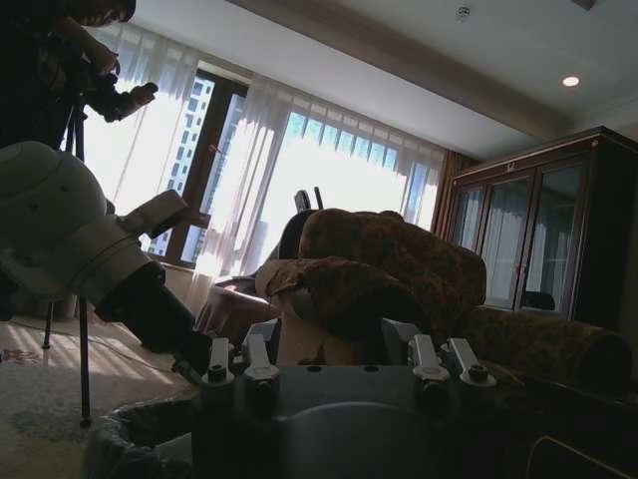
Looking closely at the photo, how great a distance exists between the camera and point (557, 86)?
2.833 metres

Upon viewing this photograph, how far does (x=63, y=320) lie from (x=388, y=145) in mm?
3031

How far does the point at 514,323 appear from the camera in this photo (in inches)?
60.02

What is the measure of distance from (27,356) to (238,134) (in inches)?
93.11

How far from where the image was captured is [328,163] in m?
3.622

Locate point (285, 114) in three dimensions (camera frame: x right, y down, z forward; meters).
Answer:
(-0.256, -1.166, 3.523)

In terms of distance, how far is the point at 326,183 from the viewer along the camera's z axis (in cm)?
359.8

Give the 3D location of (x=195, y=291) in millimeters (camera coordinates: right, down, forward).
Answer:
(-976, 404, 3221)

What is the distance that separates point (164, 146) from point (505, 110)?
109.82 inches

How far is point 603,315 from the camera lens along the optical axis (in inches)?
95.14

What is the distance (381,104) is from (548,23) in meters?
1.325

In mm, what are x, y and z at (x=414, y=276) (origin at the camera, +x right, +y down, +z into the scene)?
(414, 140, 1608)

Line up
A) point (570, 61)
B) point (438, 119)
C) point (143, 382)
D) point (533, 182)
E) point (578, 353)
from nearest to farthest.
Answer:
point (578, 353) → point (143, 382) → point (570, 61) → point (533, 182) → point (438, 119)

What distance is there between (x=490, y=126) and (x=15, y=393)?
3.439m

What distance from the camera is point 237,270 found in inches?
130.75

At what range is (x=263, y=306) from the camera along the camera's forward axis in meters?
1.920

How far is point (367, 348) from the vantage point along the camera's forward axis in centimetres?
103.3

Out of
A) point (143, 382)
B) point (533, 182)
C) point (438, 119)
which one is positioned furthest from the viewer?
point (438, 119)

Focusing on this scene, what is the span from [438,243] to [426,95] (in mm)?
1677

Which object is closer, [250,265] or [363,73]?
[363,73]

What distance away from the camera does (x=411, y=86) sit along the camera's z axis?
9.585 feet

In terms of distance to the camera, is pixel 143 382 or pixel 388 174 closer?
pixel 143 382

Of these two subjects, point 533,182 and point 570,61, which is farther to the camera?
point 533,182
